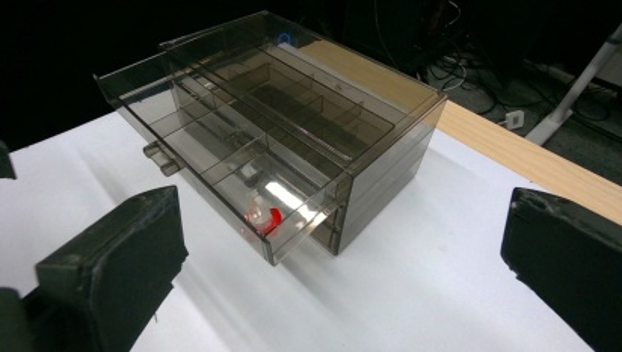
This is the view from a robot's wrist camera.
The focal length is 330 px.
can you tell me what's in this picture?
a see-through, smoky grey box with drawers sits on a white-topped table, its top drawer pulled open with a small red and clear item inside, and dark gripper jaws show at the sides.
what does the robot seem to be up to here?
it looks like it's putting a small item into a drawer or taking it out.
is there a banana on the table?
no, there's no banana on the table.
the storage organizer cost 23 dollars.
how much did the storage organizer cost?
it cost 23 dollars.
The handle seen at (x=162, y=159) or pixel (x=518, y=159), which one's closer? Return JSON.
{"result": "handle seen at (x=162, y=159)"}
